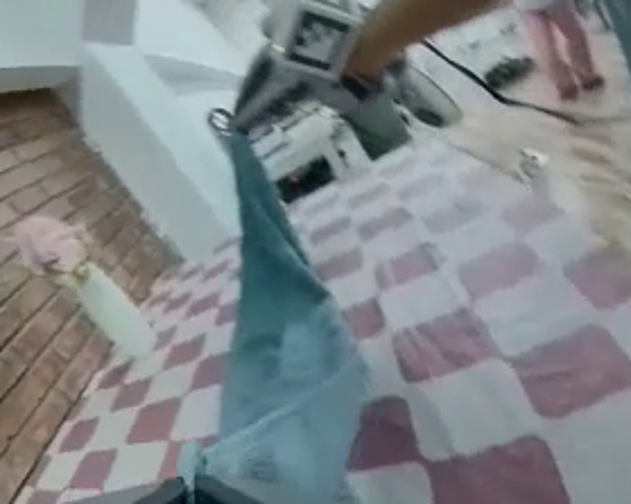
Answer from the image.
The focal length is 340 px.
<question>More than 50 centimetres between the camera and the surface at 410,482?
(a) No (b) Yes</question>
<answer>a</answer>
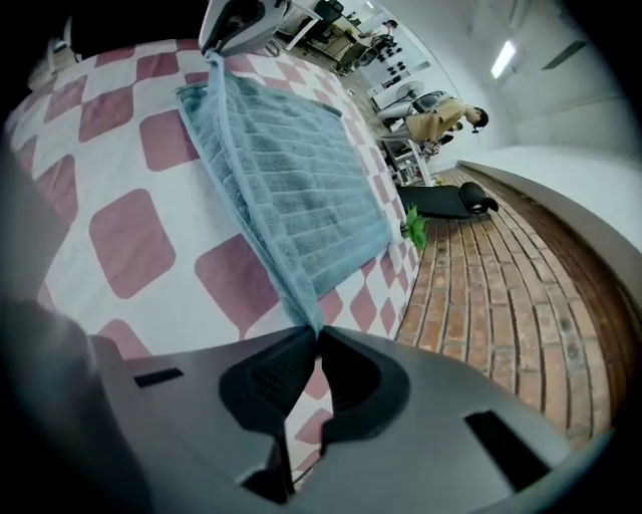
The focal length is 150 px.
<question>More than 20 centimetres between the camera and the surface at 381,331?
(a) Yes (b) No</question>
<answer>a</answer>
